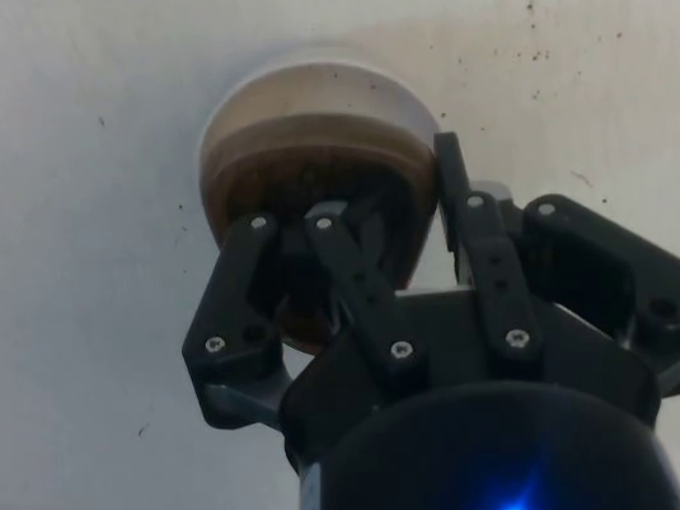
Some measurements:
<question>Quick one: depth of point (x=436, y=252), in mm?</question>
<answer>The depth is 458 millimetres.</answer>
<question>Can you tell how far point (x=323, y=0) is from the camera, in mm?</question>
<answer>Approximately 362 millimetres.</answer>
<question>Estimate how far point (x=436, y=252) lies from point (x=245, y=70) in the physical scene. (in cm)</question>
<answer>Roughly 15.5 centimetres.</answer>
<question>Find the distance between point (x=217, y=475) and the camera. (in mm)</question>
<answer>I'd estimate 583 millimetres.</answer>
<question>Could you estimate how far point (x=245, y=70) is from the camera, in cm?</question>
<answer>Its depth is about 38.3 centimetres.</answer>
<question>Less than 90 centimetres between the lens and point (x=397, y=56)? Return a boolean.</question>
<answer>true</answer>
